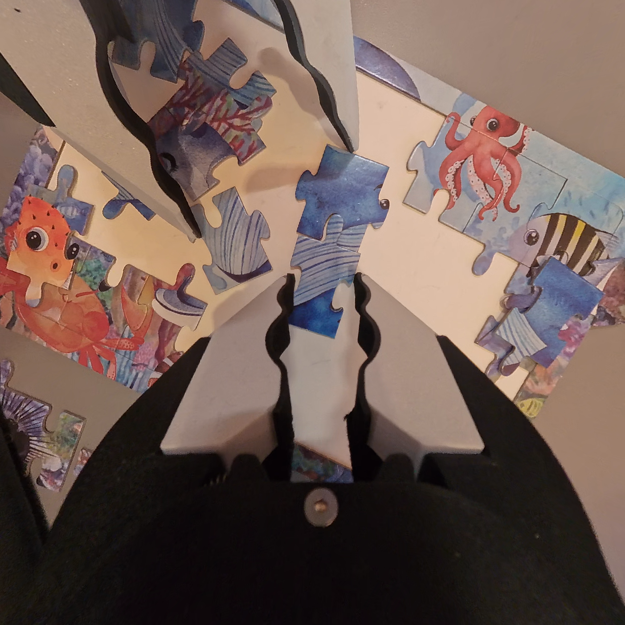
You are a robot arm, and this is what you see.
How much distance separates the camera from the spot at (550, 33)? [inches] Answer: 5.3 in
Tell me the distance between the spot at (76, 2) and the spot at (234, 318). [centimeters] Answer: 9.3 cm
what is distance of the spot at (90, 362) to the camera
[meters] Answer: 0.168 m
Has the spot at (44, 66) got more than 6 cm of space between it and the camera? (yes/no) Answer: yes
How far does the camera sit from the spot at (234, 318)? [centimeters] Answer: 10.3 cm
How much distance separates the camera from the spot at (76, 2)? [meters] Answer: 0.076 m
